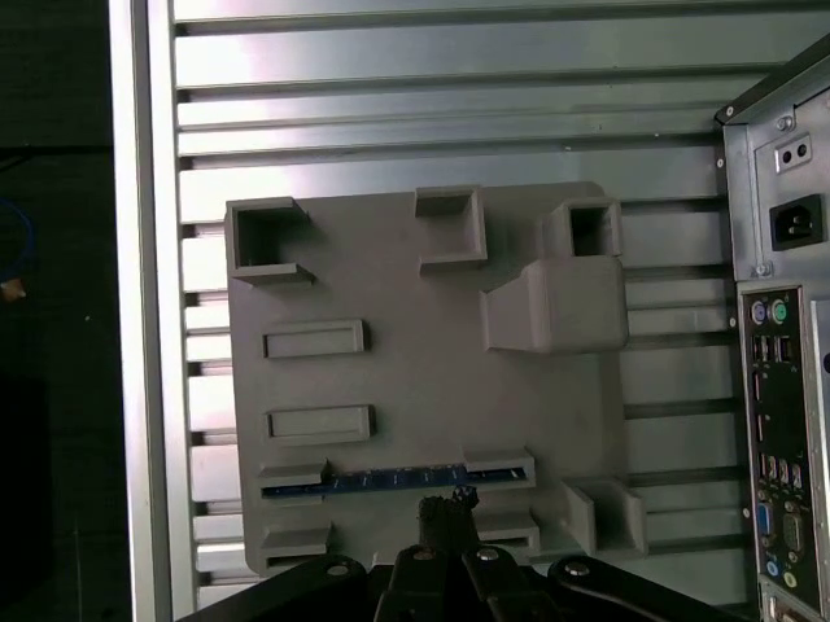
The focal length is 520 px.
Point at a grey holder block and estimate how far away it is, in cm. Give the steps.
Position in the image: (563, 307)
Endpoints: (551, 259), (556, 353)
Size in pixels = sqrt((556 - 551)^2 + (353 - 259)^2) = 94 px
True size: about 2.8 cm
Depth = focal length * true size / size in pixels = 520 * 2.8 / 94 = 15.5 cm
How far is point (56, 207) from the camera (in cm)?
108.9
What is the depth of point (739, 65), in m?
0.304
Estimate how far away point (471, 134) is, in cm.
29.9
